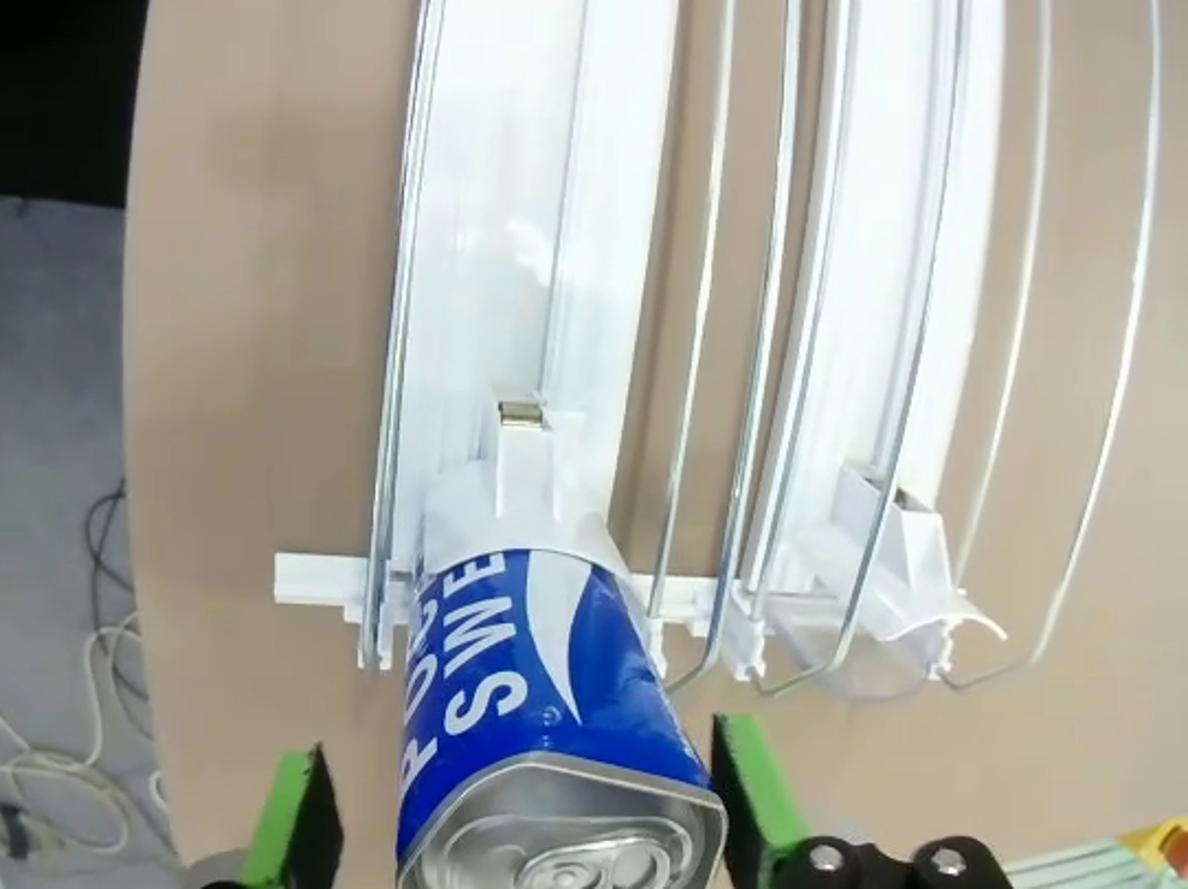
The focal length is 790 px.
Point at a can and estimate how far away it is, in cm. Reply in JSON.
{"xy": [561, 817], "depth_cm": 11.4}
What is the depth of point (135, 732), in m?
1.31
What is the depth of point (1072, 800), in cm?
33.4
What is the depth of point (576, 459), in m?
0.23
